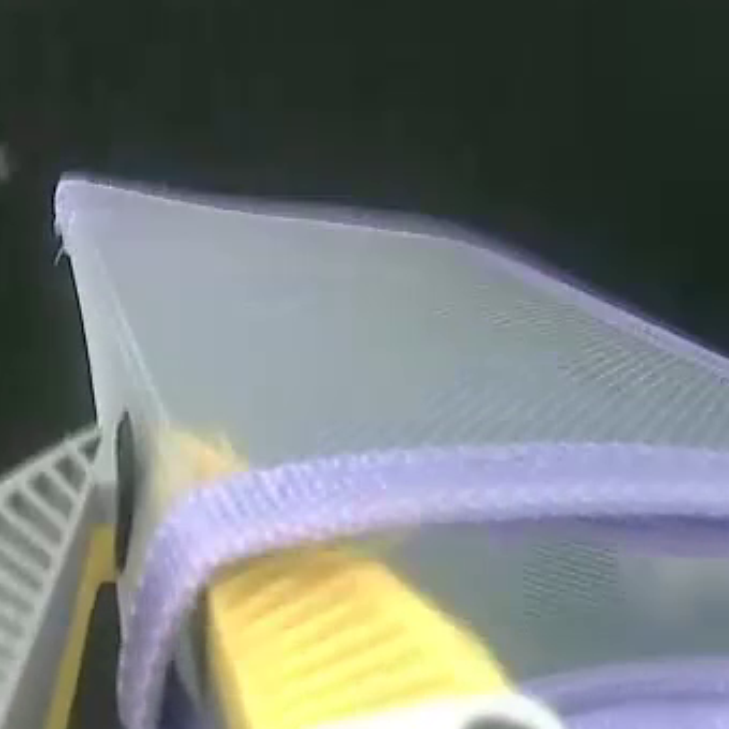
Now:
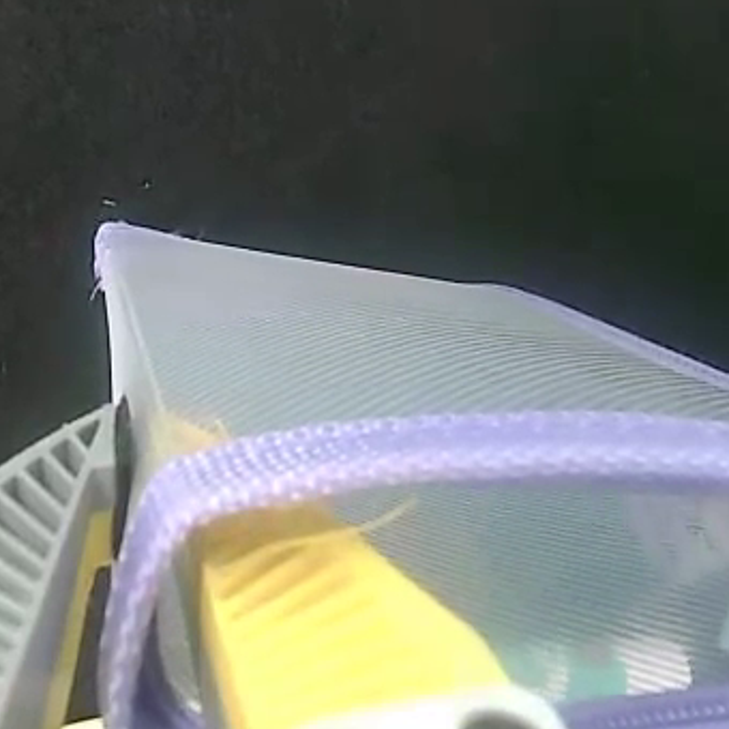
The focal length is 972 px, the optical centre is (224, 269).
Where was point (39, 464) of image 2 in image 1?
on the gripper
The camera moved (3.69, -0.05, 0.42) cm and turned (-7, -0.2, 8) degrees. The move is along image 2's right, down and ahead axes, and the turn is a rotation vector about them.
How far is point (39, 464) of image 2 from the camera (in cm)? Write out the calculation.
Match in image 1: it moves with the camera, so can't triangulate
Estimated depth ≈ 11.8 cm
